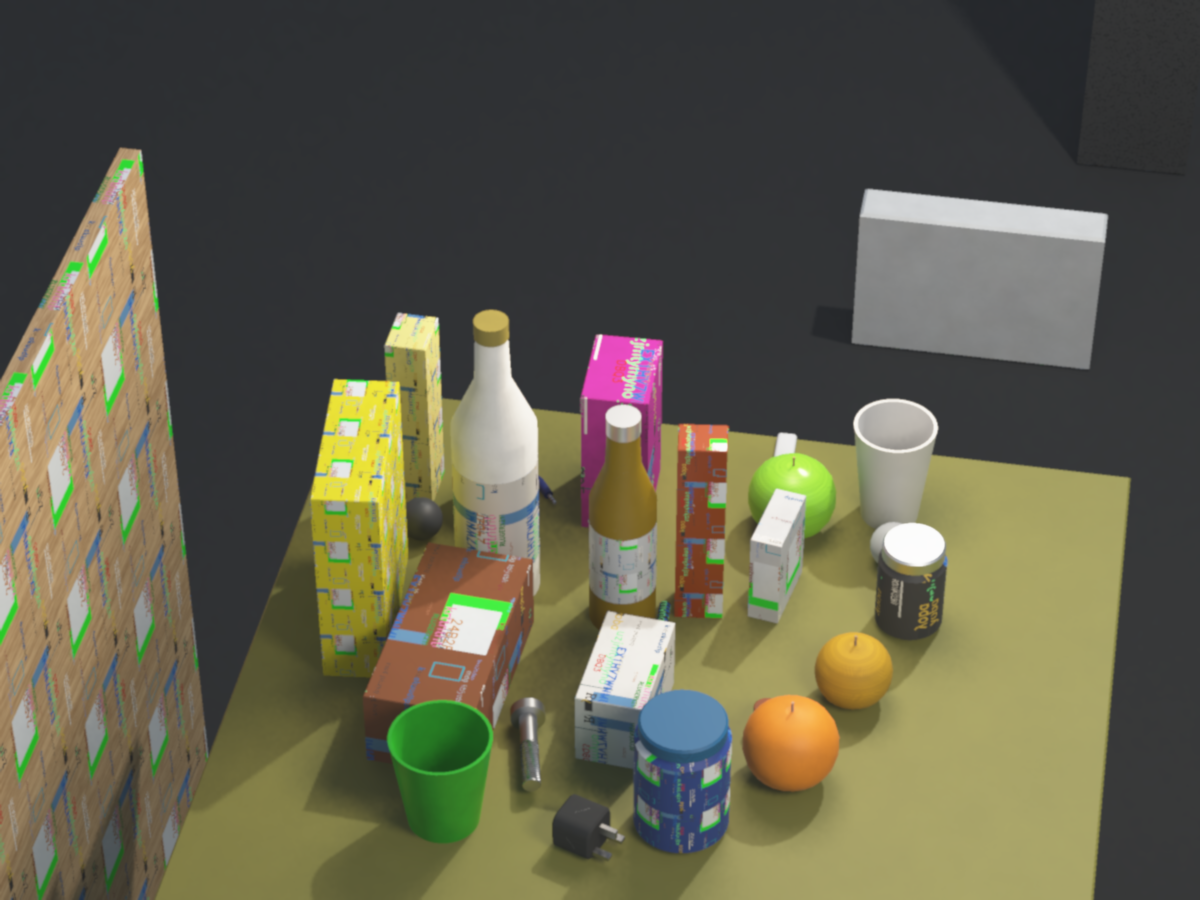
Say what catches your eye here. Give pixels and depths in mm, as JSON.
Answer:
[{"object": "cup", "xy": [441, 767], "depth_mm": 2750}, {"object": "box", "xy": [700, 520], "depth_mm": 2856}]

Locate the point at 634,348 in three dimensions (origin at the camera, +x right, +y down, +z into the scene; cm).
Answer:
(3.2, -9.3, 297.9)

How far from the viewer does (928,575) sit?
2859 mm

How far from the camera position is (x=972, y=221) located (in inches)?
168.74

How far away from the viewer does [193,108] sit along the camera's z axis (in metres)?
4.878

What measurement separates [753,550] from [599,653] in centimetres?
18.3

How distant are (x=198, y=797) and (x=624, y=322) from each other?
1819 millimetres

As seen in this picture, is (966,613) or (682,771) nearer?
(682,771)

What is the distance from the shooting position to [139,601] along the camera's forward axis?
3233 millimetres

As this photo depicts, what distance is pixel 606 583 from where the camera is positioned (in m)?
2.876

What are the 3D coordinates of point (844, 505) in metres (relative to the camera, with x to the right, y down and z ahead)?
(0.229, 0.052, 3.049)

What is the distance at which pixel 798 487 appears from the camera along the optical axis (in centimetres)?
296.3

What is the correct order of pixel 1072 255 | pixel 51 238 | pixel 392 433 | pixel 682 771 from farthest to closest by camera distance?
pixel 51 238
pixel 1072 255
pixel 392 433
pixel 682 771

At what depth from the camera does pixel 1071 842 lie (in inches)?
107.18

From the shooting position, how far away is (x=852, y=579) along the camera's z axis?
2971 mm

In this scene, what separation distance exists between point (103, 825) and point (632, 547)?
26.99 inches

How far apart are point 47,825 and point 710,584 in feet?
2.162
